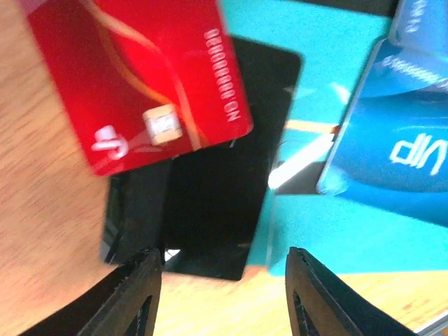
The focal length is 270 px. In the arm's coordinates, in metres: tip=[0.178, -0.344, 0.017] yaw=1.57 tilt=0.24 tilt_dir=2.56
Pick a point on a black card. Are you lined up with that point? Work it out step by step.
Black card: pixel (217, 210)
Going straight down, the gripper lands at: (221, 251)
Gap right in the picture ≈ -0.002 m
Gap up in the picture ≈ 0.017 m
Picture right, in the arm's axes = (cos(yaw), sin(yaw)) = (cos(1.57), sin(1.57)) = (0.001, 1.000)
Picture up, in the arm's axes = (-sin(yaw), cos(yaw)) = (-1.000, 0.001)
Move = gap right * picture right + gap up * picture up = -0.002 * (0.001, 1.000) + 0.017 * (-1.000, 0.001) = (-0.017, -0.002) m
New position = tip + move = (0.178, -0.344) + (-0.017, -0.002) = (0.161, -0.346) m
Distance to move = sqrt((-0.017)^2 + (-0.002)^2) = 0.017 m
Lined up (within 0.02 m)? 0.017 < 0.02, so yes
